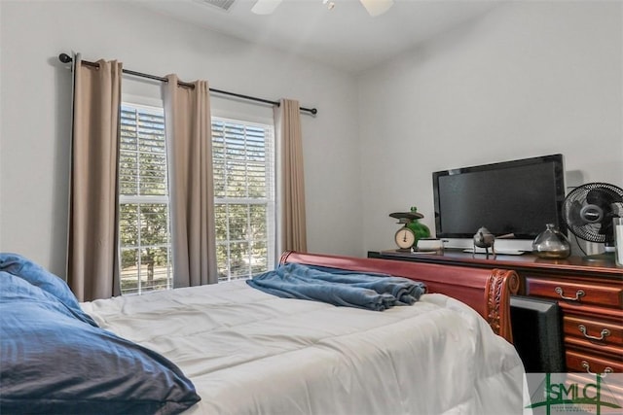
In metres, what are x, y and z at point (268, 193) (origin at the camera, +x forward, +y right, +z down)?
(3.46, -0.41, -0.13)

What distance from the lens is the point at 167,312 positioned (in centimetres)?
156

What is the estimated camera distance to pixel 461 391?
129 centimetres

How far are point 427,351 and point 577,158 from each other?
202 centimetres

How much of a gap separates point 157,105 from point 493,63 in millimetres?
2685

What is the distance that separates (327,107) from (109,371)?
3.52 m

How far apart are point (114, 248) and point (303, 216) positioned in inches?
63.3

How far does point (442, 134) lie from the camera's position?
3.29 metres

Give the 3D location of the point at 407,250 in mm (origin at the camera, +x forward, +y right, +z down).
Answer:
(3004, 791, 353)

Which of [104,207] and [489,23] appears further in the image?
[489,23]

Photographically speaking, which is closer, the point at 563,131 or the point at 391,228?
the point at 563,131

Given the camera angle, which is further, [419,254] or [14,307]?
[419,254]

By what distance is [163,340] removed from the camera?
3.96 ft

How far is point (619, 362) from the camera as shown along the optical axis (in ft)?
5.47

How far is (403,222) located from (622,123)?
1.62 metres

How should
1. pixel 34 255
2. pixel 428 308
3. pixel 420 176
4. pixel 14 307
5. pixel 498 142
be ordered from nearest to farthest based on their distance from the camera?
pixel 14 307 → pixel 428 308 → pixel 34 255 → pixel 498 142 → pixel 420 176

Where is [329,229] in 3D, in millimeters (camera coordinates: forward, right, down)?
(3844, 190, 236)

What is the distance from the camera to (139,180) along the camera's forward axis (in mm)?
2748

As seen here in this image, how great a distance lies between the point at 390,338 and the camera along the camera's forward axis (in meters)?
1.21

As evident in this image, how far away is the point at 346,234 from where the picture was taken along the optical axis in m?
3.96

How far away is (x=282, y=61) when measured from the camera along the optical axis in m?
3.57

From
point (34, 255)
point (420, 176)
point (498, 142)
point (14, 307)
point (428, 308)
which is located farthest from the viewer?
point (420, 176)

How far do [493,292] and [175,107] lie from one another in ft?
8.10
